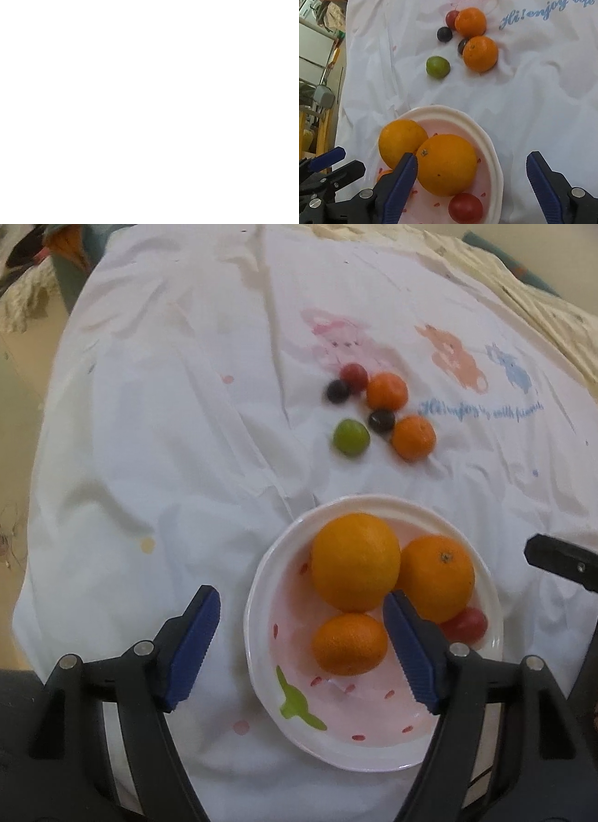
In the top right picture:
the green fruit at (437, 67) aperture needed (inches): 1.4
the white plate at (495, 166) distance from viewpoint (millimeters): 167
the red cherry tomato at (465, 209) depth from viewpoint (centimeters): 15.5
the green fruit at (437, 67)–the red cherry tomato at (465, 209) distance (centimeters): 17.5
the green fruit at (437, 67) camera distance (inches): 9.7
